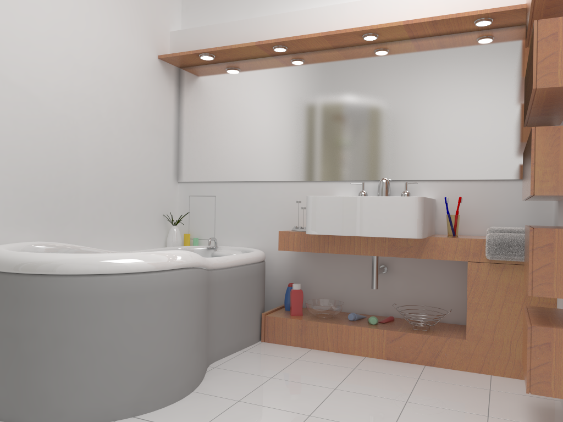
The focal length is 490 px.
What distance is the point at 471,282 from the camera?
8.47ft

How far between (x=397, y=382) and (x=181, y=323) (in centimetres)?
111

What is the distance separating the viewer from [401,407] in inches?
82.6

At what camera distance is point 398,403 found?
7.03 ft

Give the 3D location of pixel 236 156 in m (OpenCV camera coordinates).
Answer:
(-0.33, -0.40, 3.58)

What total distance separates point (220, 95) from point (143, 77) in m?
0.57

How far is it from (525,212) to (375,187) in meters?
0.89

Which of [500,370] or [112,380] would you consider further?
[500,370]

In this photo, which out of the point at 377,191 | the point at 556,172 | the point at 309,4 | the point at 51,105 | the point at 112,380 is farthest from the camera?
the point at 309,4

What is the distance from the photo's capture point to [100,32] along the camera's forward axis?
305 centimetres

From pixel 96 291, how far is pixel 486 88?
2401 millimetres

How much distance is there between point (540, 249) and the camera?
68.2 inches

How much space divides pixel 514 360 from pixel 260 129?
215 centimetres

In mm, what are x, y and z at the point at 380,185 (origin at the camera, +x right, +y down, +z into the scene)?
(617, -156, 3032)

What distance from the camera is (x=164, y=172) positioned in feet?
12.0

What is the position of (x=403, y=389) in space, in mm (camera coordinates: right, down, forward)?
(579, 848, 2318)

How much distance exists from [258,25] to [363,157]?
118 centimetres

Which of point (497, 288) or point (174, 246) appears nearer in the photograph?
point (497, 288)

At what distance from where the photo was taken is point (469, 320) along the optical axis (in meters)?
2.58

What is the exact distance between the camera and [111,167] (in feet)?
10.3

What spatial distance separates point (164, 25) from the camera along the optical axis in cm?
361

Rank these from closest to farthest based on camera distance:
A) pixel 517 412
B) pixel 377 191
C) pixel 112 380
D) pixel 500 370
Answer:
pixel 112 380 < pixel 517 412 < pixel 500 370 < pixel 377 191

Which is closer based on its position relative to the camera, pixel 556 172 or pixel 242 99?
pixel 556 172
